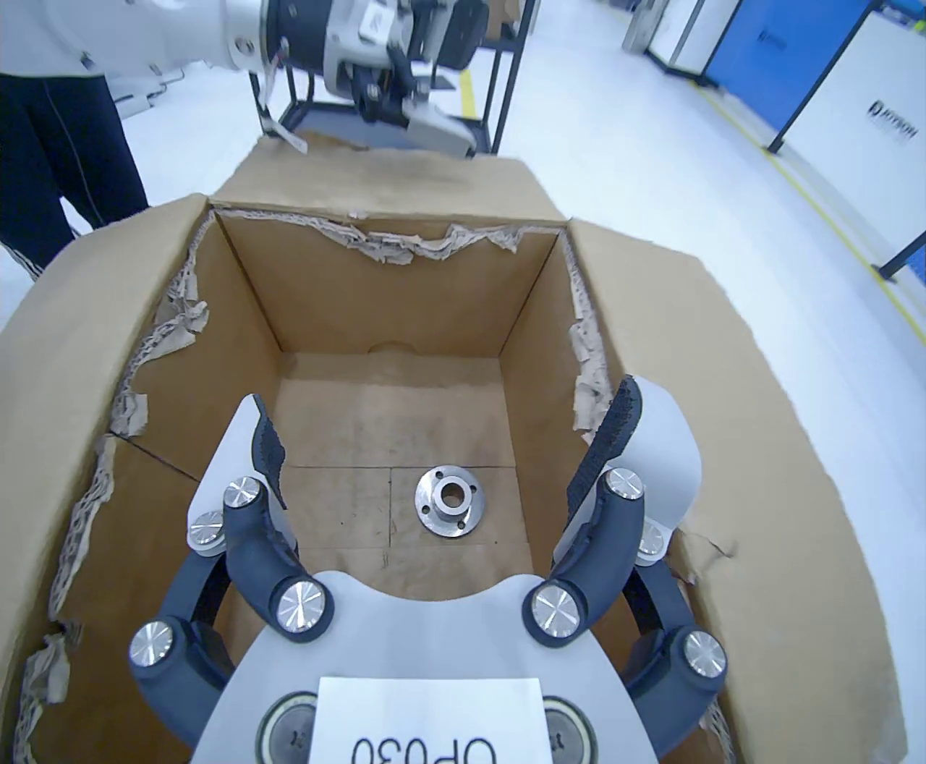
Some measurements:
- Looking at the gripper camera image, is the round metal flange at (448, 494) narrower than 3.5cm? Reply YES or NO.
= NO
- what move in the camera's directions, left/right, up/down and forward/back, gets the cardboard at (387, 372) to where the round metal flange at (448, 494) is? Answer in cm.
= right: 5.8, then down: 9.9, then back: 5.0
